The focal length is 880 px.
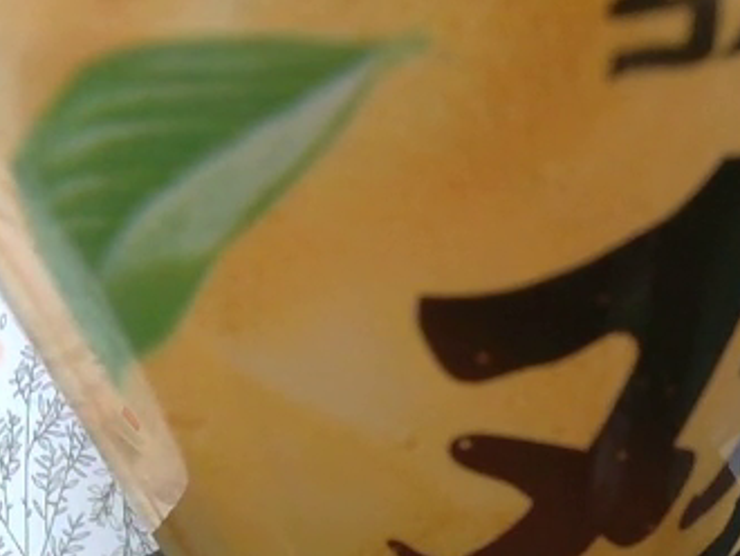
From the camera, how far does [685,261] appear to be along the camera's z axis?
0.157 feet

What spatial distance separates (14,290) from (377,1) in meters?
0.030

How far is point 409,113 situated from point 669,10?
0.013 m

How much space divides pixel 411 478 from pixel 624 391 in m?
0.015

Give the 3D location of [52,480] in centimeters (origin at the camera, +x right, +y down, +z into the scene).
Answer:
(-12.6, 8.2, 36.0)

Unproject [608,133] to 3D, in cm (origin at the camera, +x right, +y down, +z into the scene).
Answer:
(1.2, -0.7, 4.4)

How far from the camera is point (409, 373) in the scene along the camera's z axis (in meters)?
0.051

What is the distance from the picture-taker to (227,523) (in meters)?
0.063

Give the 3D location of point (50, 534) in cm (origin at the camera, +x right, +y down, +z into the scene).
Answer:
(-12.7, 10.3, 35.7)

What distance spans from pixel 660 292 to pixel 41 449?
0.353 m

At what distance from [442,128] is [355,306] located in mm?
11

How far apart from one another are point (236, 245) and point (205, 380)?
10 millimetres

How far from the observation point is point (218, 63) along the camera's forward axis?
0.044m

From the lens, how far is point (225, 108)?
4.5cm

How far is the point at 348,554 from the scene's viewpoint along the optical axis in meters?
0.061

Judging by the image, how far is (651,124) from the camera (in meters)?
0.044

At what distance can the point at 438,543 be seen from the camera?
59 millimetres

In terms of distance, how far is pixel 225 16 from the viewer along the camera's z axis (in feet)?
0.139
